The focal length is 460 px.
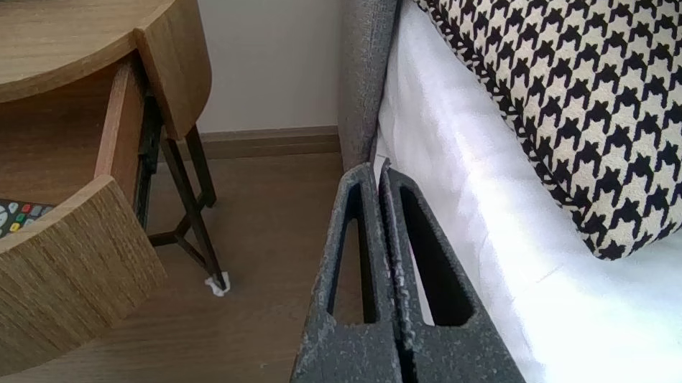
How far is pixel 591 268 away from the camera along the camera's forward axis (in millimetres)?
243

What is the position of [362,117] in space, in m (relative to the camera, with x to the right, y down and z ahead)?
(0.029, -0.101, 0.644)

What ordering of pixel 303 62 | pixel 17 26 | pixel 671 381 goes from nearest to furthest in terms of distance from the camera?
pixel 671 381
pixel 17 26
pixel 303 62

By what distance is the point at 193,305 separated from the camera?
852mm

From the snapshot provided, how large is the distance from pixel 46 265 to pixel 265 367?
0.558 metres

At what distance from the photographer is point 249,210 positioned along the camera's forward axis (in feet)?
3.229

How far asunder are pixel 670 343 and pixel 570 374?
5.3 centimetres

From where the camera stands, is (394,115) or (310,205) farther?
(310,205)

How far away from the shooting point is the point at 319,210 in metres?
0.988

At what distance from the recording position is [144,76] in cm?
47.5

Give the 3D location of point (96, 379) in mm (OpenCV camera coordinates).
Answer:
(-413, 318, 772)

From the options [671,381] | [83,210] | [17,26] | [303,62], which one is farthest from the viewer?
[303,62]

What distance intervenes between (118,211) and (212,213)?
0.663 meters

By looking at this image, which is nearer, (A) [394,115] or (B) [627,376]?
(B) [627,376]

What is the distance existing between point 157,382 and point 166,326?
98 mm

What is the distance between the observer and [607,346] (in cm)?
22.1

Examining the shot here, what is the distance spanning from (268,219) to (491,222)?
0.746 m

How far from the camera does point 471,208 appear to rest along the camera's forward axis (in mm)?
283

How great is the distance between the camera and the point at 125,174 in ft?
1.312

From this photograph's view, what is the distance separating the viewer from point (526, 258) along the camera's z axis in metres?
0.247

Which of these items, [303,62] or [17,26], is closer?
[17,26]

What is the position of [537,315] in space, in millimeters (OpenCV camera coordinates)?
(99, 63, 234)

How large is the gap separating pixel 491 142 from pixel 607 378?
0.150 m
